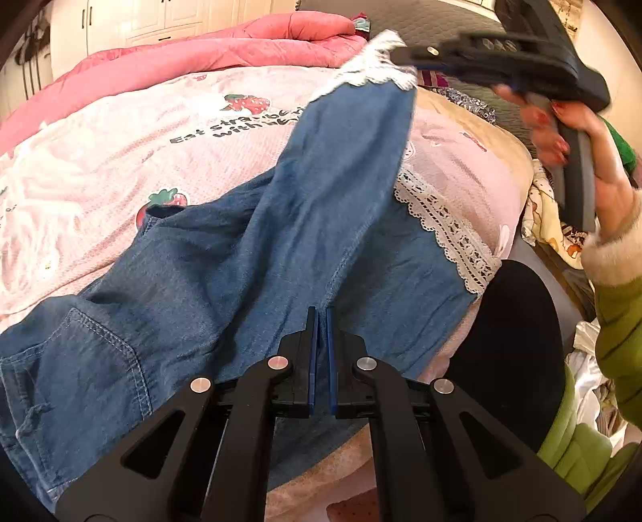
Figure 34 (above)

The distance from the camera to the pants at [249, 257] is 15 cm.
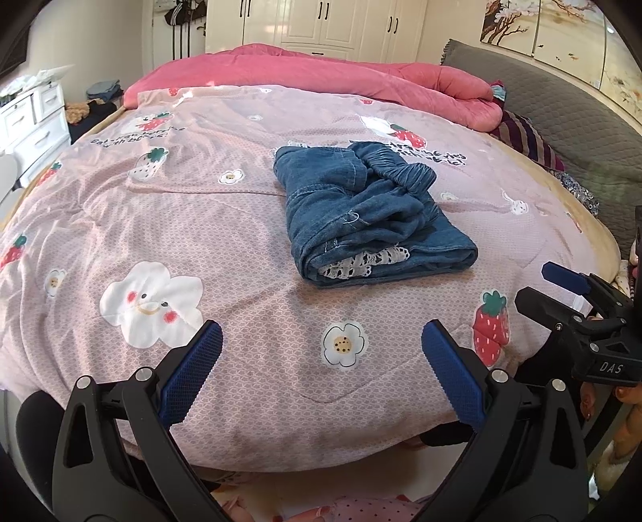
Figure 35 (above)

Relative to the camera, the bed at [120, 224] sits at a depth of 20 cm.
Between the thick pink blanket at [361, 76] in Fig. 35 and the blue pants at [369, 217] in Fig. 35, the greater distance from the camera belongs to the thick pink blanket.
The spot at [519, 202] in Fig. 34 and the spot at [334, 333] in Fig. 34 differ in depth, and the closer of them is the spot at [334, 333] in Fig. 34.
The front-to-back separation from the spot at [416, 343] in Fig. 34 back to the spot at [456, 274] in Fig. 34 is 4 cm.
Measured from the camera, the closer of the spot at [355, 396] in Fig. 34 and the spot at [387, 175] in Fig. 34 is the spot at [355, 396] in Fig. 34.
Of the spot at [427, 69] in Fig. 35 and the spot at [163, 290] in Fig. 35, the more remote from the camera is the spot at [427, 69] in Fig. 35.
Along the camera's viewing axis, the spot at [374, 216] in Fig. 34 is 16 cm out.
